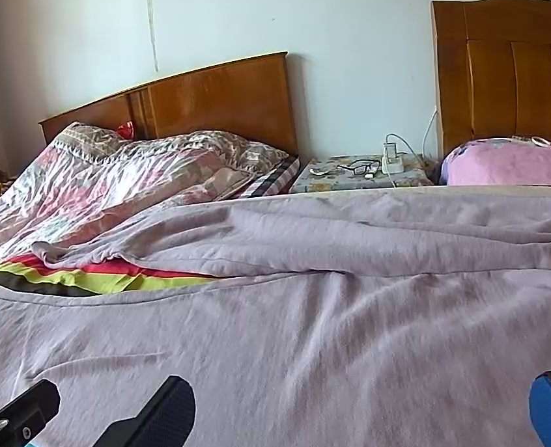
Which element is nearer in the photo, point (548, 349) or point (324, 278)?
point (548, 349)

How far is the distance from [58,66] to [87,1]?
0.405 meters

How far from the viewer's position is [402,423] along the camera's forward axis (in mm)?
230

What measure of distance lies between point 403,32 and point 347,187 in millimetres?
719

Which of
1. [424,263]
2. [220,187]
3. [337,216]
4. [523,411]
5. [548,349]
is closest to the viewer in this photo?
[523,411]

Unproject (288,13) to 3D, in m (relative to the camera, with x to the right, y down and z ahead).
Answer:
(0.013, -0.898, 1.574)

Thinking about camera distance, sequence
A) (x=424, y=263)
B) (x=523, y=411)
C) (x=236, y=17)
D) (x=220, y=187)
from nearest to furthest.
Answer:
(x=523, y=411) → (x=424, y=263) → (x=220, y=187) → (x=236, y=17)

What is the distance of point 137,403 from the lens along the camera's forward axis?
0.301m

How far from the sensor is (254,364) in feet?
1.049

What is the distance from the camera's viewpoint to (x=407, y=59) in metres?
1.509

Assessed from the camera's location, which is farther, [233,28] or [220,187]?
[233,28]

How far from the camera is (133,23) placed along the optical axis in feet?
5.793

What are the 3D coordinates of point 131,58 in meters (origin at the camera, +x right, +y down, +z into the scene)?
(-0.760, -0.834, 1.841)

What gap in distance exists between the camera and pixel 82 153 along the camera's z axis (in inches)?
69.05

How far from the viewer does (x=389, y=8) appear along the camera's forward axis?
56.97 inches

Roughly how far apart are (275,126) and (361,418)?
1592mm

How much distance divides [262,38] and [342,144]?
0.600m

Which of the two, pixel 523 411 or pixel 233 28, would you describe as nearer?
pixel 523 411

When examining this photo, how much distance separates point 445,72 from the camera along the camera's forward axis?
137.1cm

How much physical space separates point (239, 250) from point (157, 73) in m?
1.667

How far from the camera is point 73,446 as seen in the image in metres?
0.263

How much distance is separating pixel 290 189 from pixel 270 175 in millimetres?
131

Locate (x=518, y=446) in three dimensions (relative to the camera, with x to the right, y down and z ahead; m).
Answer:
(0.141, 0.133, 0.183)
